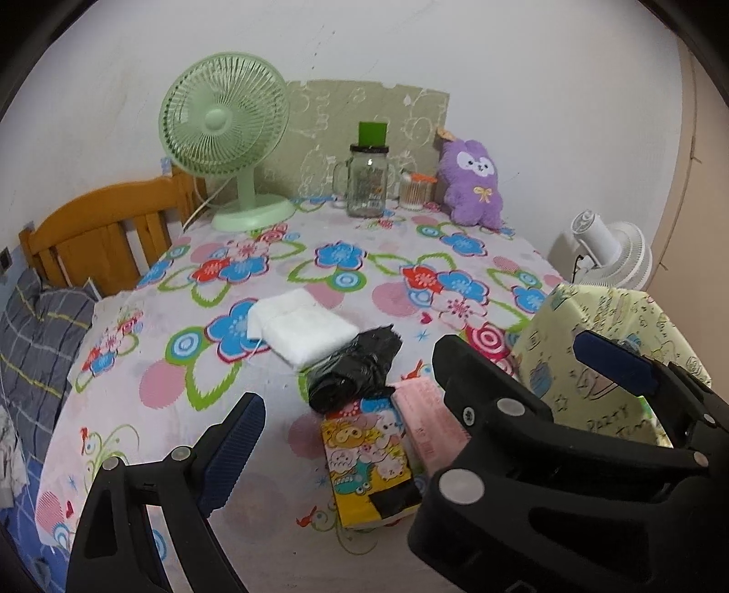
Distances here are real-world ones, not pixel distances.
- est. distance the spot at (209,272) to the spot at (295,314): 0.195 meters
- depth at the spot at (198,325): 0.273 meters
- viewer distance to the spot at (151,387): 0.206 meters
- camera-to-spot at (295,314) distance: 0.260 meters
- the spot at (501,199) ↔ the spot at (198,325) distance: 0.613 meters
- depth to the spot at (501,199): 0.531 meters
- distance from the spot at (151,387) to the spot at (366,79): 0.657 meters
